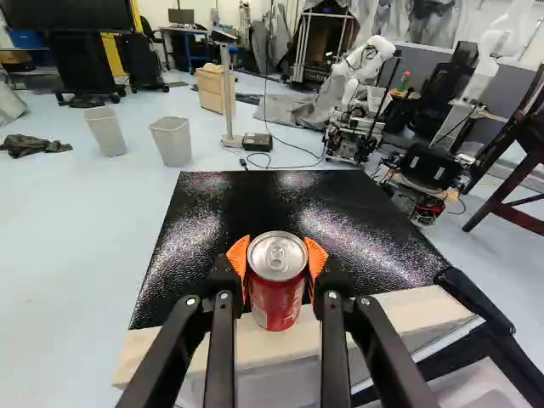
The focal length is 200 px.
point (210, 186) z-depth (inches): 17.3
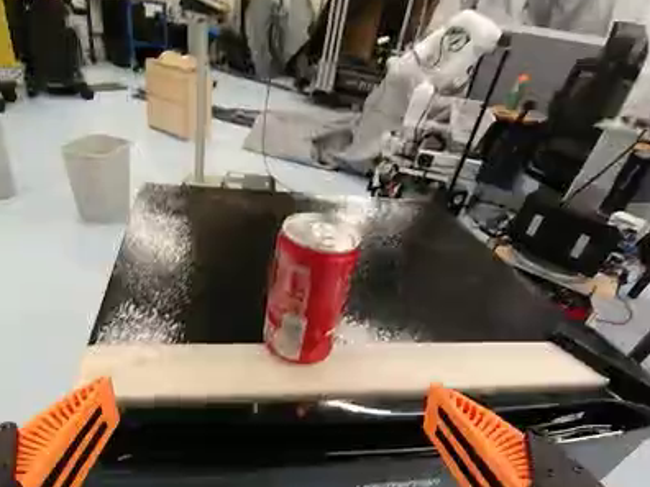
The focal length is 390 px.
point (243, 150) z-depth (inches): 141.4
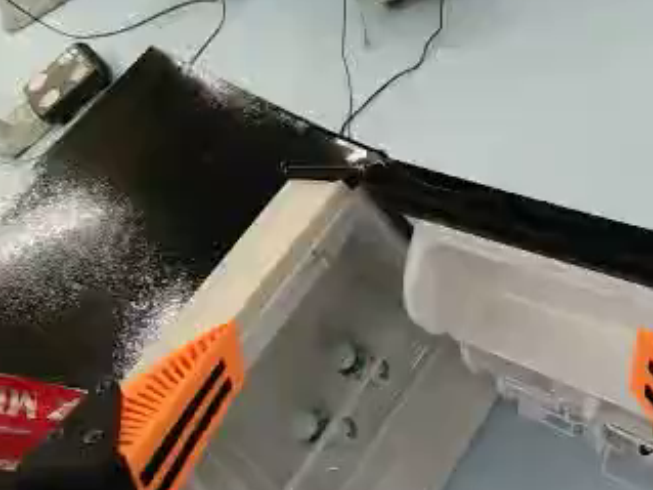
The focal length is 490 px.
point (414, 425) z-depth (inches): 34.0
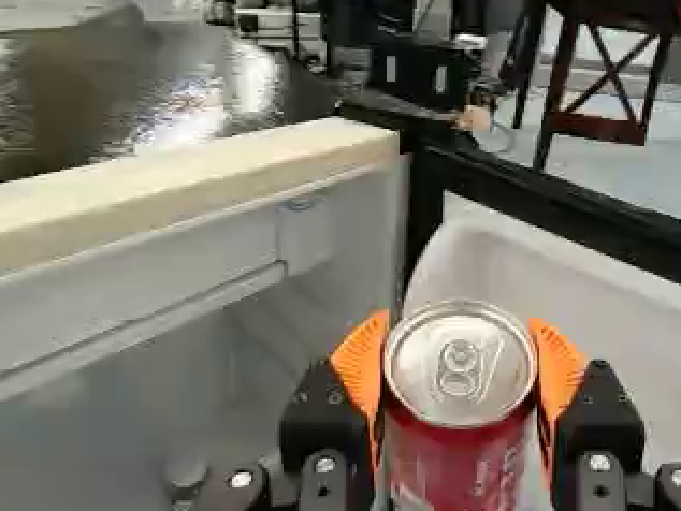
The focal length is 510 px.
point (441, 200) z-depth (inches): 15.1
